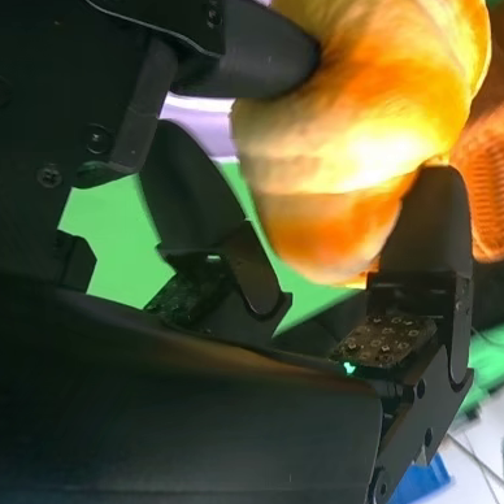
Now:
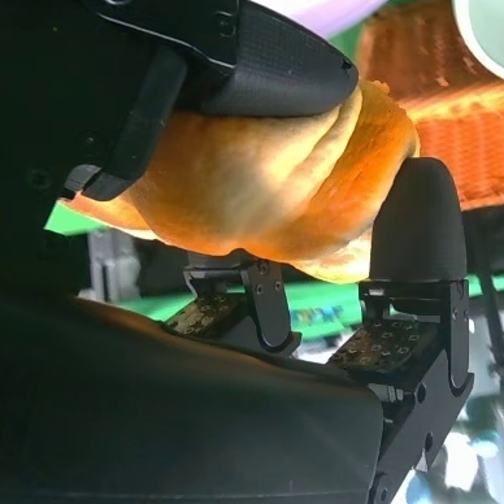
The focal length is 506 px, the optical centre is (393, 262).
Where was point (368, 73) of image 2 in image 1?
hidden
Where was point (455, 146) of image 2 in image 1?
out of view
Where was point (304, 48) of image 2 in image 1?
on the gripper
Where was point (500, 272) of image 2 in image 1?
out of view
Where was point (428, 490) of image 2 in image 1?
out of view
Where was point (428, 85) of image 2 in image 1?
out of view
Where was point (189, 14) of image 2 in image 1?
on the gripper
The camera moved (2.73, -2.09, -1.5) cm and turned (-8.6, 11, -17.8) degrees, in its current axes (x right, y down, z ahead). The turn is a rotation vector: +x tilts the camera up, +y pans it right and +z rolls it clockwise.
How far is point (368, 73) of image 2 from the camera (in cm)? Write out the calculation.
Match in image 1: hidden, so can't triangulate
Depth by eye ≈ 27.3 cm
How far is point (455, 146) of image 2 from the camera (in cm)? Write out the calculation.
Match in image 1: out of view, so can't triangulate
Depth by eye ≈ 40.6 cm
